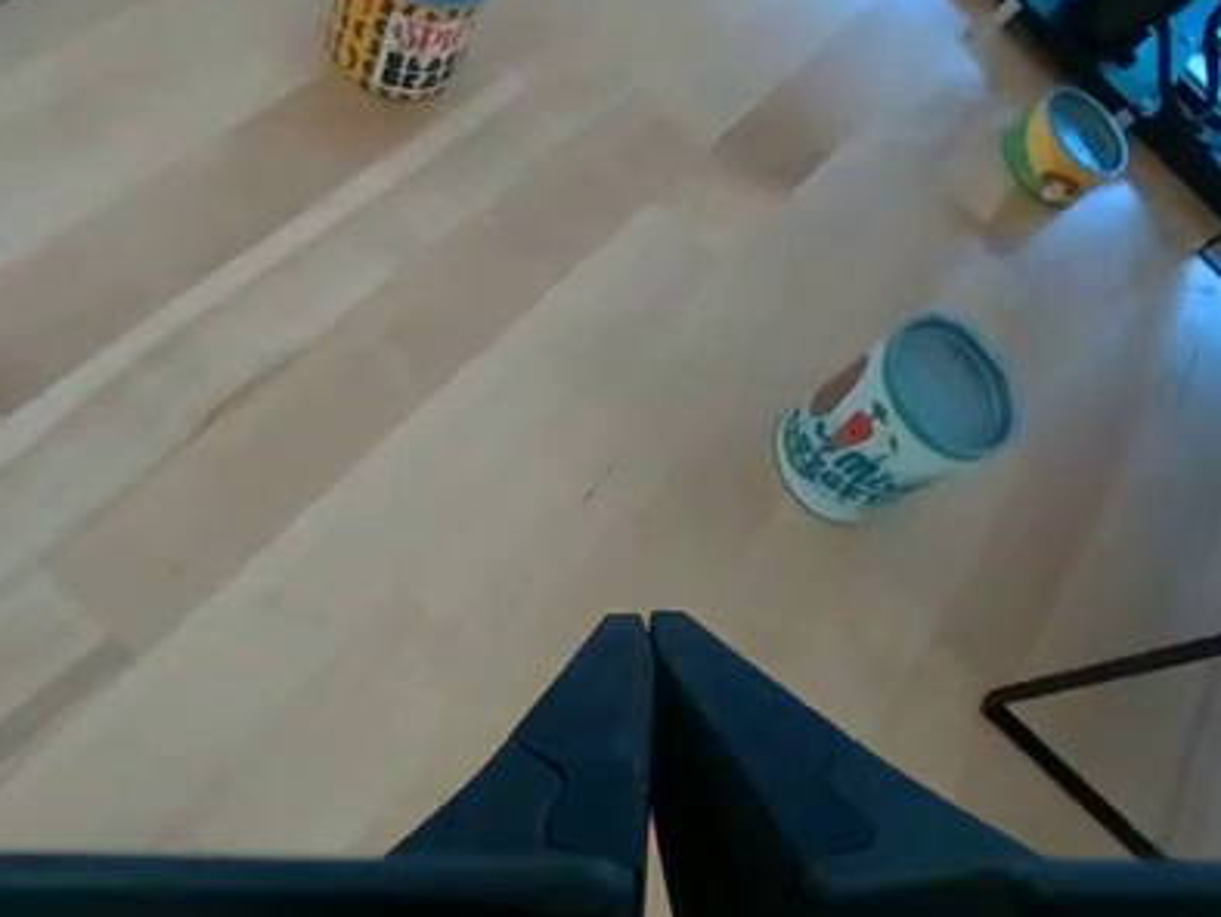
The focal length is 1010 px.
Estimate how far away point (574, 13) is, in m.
0.525
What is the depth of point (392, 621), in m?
0.373
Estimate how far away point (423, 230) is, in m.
0.440
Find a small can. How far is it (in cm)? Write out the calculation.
Pixel: (909, 419)
Edge pixels: (781, 473), (1000, 363)
Apparent span = √((1000 − 781)² + (473 − 363)²) = 245 px
Physical span ≈ 10.3 cm
Depth = focal length × physical span ÷ apparent span = 1010 × 10.3 ÷ 245 = 42.5 cm
